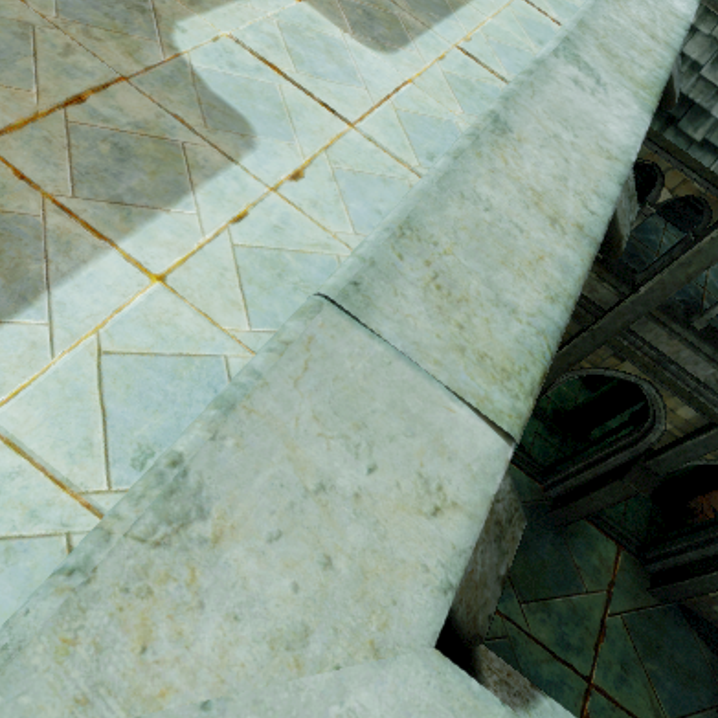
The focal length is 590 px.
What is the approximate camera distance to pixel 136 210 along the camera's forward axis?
258 centimetres

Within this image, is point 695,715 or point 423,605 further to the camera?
point 695,715

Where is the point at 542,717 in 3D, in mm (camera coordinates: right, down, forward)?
(636, 1271, 2116)

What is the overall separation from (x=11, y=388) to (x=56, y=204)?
920mm

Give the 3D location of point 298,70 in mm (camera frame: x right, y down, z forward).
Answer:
(-403, -1799, 3763)

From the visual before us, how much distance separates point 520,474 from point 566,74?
45.3 ft

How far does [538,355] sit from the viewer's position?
2.25 m

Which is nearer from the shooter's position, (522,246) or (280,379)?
(280,379)

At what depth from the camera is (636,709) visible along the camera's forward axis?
14.0 meters

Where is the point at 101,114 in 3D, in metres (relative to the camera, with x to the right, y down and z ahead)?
(-1.28, -1.20, 2.82)

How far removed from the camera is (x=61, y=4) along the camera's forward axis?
3150 mm

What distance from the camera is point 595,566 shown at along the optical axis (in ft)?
51.9

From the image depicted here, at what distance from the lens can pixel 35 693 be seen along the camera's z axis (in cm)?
102

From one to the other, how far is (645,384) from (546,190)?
38.0 feet

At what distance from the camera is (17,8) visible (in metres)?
2.95

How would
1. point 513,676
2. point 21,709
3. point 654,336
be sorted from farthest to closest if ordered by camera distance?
1. point 654,336
2. point 513,676
3. point 21,709

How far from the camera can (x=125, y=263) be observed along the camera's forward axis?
2408 mm

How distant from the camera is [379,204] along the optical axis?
338 cm

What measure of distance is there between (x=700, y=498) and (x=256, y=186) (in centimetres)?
2035

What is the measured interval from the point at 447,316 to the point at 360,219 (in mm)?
1279

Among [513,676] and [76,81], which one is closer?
[513,676]

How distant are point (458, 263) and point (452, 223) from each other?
9.0 inches

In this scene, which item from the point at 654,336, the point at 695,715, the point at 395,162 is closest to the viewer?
the point at 395,162
